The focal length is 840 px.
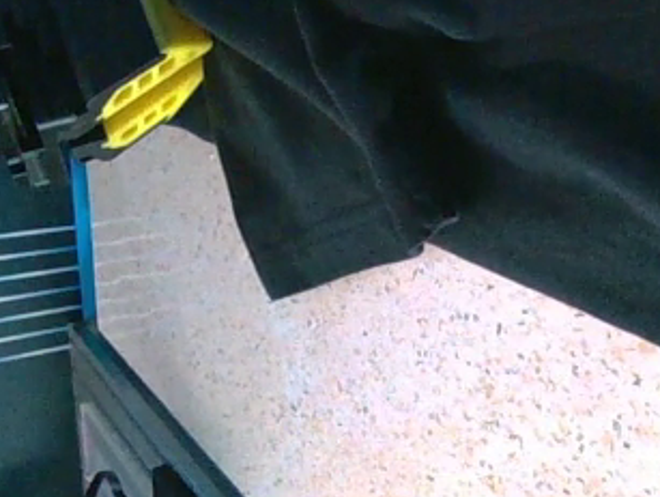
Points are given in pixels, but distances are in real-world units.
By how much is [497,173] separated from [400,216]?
37 millimetres

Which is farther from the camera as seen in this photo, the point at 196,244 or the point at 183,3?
the point at 196,244

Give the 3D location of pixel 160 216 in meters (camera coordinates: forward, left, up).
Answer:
(0.545, 0.102, 0.019)

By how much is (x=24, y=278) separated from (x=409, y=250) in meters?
0.538

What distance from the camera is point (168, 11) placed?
1.248 ft

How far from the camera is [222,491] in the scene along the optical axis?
51.7cm

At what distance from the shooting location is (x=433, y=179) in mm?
273

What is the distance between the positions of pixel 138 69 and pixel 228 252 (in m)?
0.127

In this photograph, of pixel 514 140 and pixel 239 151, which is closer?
pixel 514 140

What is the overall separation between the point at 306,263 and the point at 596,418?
0.153m

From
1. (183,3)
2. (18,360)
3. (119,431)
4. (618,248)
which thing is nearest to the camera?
(618,248)

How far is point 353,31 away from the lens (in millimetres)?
288

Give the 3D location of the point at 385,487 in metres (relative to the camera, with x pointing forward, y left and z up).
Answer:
(0.358, -0.024, -0.102)

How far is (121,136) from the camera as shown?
39.9 cm

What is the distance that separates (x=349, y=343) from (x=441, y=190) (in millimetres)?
113

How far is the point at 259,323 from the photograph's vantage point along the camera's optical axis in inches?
17.46

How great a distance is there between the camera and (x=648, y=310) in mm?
211

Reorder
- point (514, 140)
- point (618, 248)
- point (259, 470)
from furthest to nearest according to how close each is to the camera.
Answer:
point (259, 470) > point (514, 140) > point (618, 248)

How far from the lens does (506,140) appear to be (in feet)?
0.809

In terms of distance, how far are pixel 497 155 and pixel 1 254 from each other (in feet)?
1.891

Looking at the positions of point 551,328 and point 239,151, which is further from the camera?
point 239,151

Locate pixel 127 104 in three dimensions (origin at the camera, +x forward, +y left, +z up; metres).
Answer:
(0.391, 0.086, 0.063)

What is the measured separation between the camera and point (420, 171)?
0.900 feet
